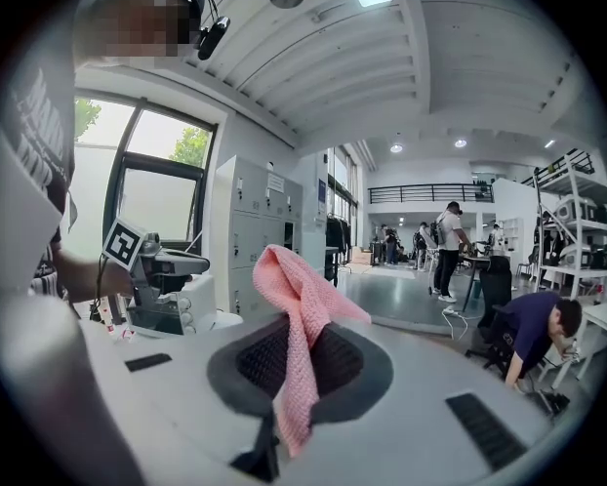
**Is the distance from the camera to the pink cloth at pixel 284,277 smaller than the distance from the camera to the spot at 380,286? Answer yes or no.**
yes

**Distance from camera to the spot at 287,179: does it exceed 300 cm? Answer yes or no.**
no

